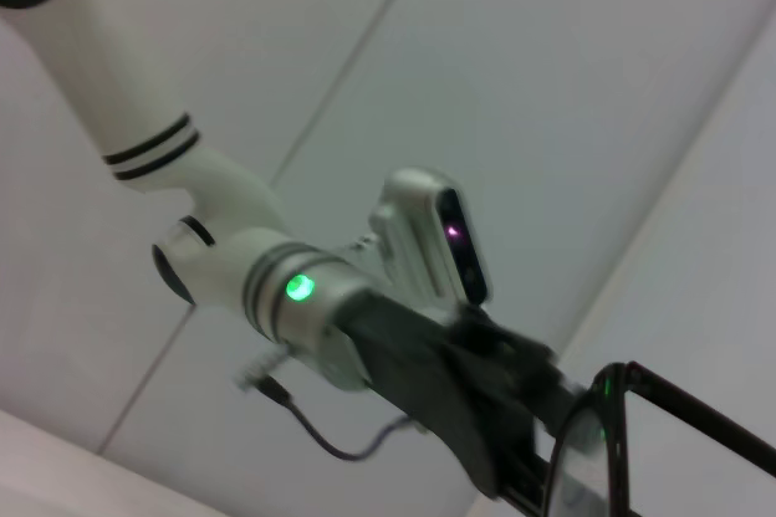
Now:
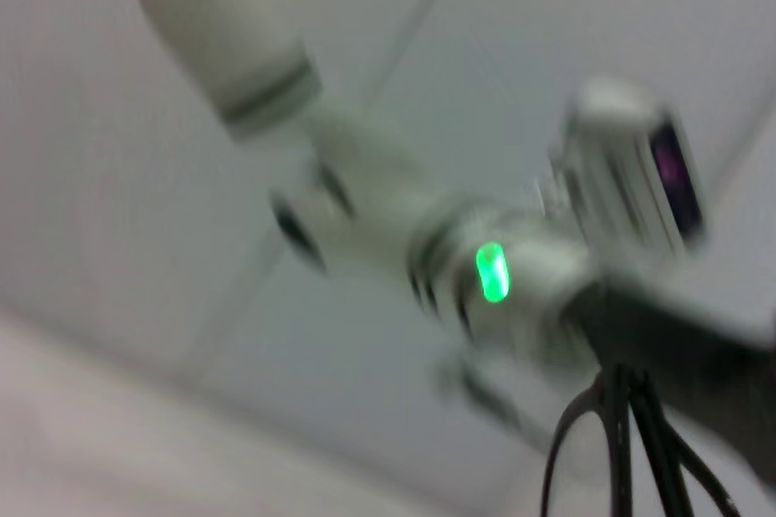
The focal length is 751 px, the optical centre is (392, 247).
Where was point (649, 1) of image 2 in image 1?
[576, 57]
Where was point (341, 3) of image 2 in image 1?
[283, 47]
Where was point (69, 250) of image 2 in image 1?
[3, 279]
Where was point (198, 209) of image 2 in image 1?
[135, 241]
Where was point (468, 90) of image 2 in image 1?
[404, 133]
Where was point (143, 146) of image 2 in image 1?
[82, 178]
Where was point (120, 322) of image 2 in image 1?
[52, 350]
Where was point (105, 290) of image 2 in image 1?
[38, 318]
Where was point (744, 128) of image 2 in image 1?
[661, 177]
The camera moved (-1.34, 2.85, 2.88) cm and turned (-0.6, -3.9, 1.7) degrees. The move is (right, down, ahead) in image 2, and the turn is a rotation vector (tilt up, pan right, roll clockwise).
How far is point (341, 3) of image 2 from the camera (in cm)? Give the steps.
Match in image 1: (283, 47)
Lens distortion: small
Corrected for the turn = (283, 47) rotated by (0.6, 3.9, -1.7) degrees = (329, 43)
Shift in y = 43 - 3 = 40 px
Pixels from centre = 43 - 247 = -204 px
Depth = (focal length × move down - pixels from centre × move ahead) / shift = (751 × 2.85 - (-204) × 2.88) / 40 = (2140.35 - (-587.52)) / 40 = 2727.87 / 40 = 68.2 cm
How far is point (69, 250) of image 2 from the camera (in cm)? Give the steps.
Match in image 1: (3, 279)
Lens distortion: small
Corrected for the turn = (3, 279) rotated by (0.6, 3.9, -1.7) degrees = (67, 281)
Shift in y = 281 - 250 = 31 px
Pixels from centre = 281 - 247 = 34 px
Depth = (focal length × move down - pixels from centre × move ahead) / shift = (751 × 2.85 - 34 × 2.88) / 31 = (2140.35 - 97.92) / 31 = 2042.43 / 31 = 65.9 cm
